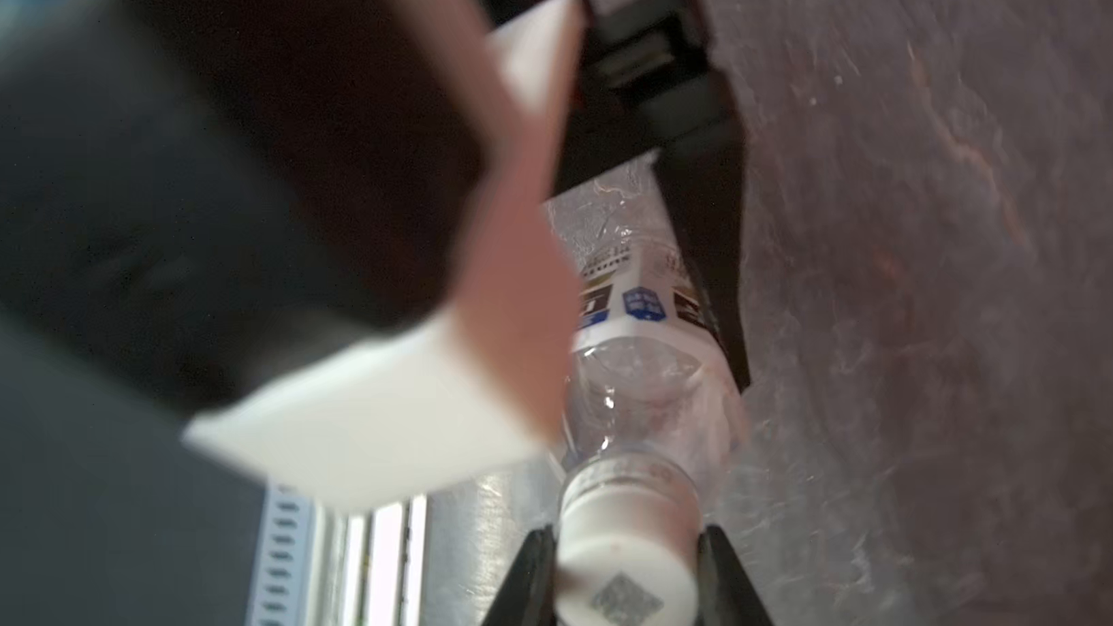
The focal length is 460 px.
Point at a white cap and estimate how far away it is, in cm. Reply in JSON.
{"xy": [629, 511], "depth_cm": 8.6}
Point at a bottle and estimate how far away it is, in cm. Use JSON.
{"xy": [652, 402], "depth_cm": 11.3}
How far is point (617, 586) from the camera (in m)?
0.085
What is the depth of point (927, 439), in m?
0.330
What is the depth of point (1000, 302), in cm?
34.4
